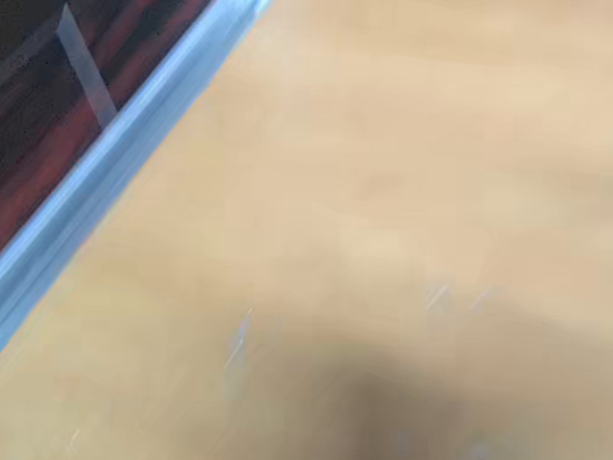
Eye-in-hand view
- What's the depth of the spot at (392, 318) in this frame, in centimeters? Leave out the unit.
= 25
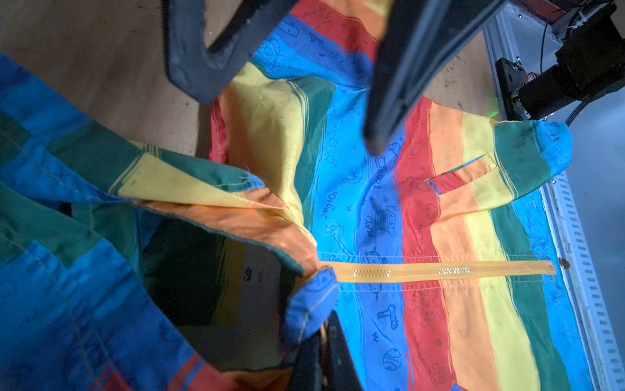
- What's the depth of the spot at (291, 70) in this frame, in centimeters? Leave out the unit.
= 24
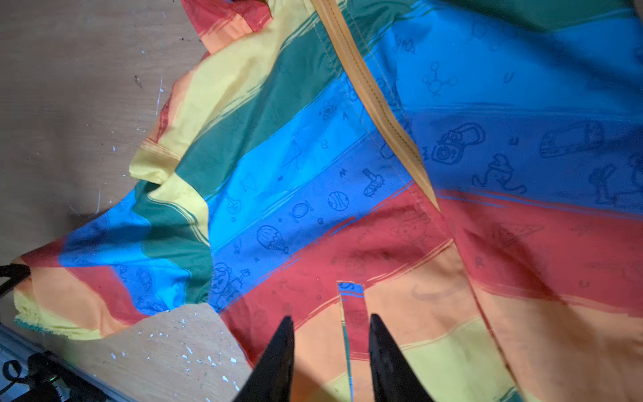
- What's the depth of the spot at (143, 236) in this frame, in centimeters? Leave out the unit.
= 27
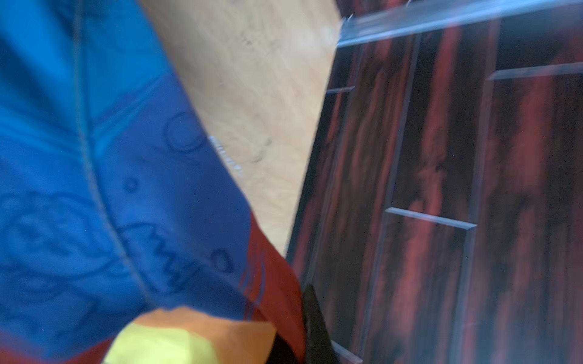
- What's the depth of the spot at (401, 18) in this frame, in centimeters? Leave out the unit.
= 42
